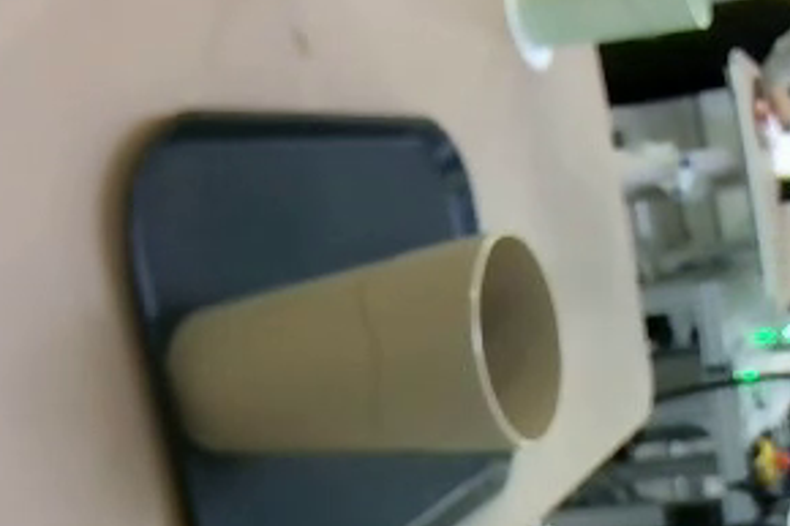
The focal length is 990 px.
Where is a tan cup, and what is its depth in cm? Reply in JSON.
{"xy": [426, 350], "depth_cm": 35.1}
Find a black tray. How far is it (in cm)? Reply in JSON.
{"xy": [243, 203], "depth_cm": 47.7}
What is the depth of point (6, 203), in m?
0.342
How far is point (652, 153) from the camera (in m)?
2.275
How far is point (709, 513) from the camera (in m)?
2.362
